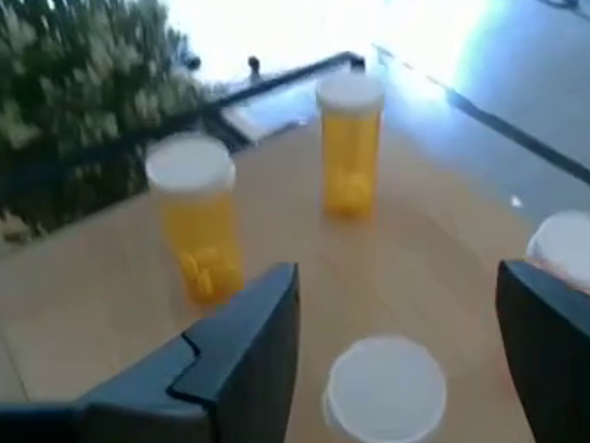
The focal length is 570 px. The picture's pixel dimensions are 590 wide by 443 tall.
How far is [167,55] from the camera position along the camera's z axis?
352 millimetres

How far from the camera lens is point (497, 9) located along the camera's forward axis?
100.42 inches

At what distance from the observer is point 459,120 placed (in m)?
1.956

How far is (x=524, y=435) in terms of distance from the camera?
0.179m

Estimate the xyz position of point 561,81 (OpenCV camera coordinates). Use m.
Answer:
(1.043, -0.546, 2.105)

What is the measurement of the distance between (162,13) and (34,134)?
0.116 m

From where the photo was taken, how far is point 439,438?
17.9cm

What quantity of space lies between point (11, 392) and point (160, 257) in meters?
0.195

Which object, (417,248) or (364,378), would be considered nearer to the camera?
(364,378)

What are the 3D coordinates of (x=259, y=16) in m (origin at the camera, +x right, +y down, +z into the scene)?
(-0.159, -0.931, 2.561)

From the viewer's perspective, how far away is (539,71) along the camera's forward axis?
85.15 inches

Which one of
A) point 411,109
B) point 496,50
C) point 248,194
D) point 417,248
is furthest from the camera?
point 496,50

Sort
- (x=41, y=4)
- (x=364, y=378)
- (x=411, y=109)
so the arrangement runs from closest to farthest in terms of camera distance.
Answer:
(x=364, y=378)
(x=41, y=4)
(x=411, y=109)

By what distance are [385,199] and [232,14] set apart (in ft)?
8.261

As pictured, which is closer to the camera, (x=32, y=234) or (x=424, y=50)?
(x=32, y=234)

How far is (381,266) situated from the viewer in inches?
9.07

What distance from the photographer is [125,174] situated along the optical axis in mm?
315

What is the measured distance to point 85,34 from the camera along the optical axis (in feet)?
0.993

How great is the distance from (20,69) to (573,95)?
2144 millimetres

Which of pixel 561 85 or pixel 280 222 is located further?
pixel 561 85

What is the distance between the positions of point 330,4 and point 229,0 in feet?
1.588

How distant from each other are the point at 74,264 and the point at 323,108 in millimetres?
119

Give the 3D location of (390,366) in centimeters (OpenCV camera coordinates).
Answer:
(2.2, 3.3, 13.1)
